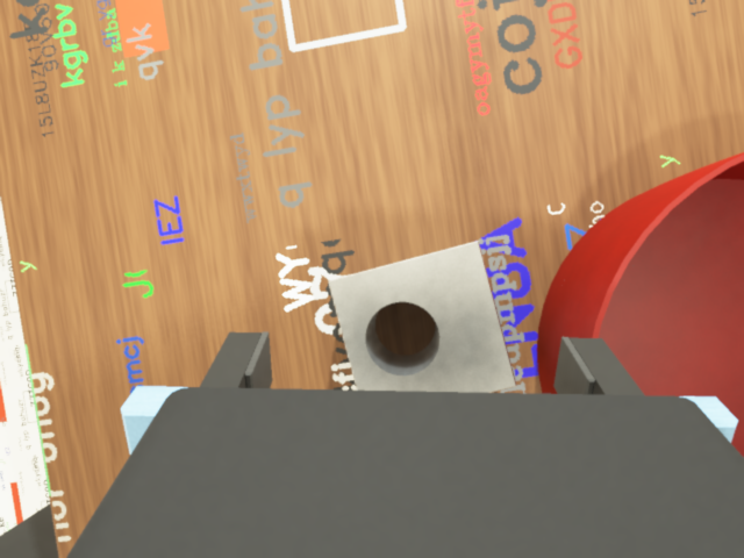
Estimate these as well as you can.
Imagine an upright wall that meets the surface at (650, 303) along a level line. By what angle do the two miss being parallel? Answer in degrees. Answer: 90
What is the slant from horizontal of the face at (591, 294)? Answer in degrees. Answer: 90
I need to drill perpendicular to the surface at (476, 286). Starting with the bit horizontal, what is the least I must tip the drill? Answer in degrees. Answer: 90
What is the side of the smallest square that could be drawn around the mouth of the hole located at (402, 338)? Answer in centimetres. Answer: 3.1
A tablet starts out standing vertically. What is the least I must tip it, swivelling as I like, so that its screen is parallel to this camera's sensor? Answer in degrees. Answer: 85
